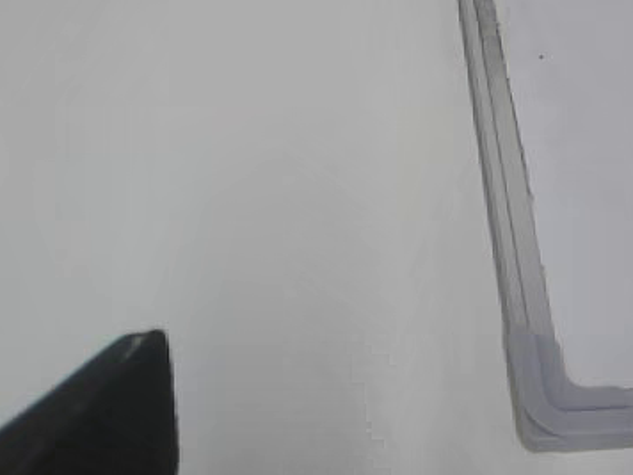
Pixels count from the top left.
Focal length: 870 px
Prompt: Estimate the distance between the camera and pixel <349, 114>.
Response: About 449mm

Prompt: What's the depth of pixel <59, 292> in this frame?
Response: About 411mm

Prompt: What's the distance from my viewpoint to pixel <605, 404>?
Response: About 347mm

Prompt: In this picture, how far from the camera is pixel <36, 95>?
Response: About 481mm

Prompt: How far off is pixel <59, 292> from pixel <605, 404>?
Response: About 242mm

Prompt: Depth ordering question: pixel <120, 112> in front of pixel <114, 322> relative to the camera? Write 1 for yes and 0 for no.
Response: 0

Prompt: Please tell me the depth of pixel <466, 70> as seen from the camera.
Response: About 456mm

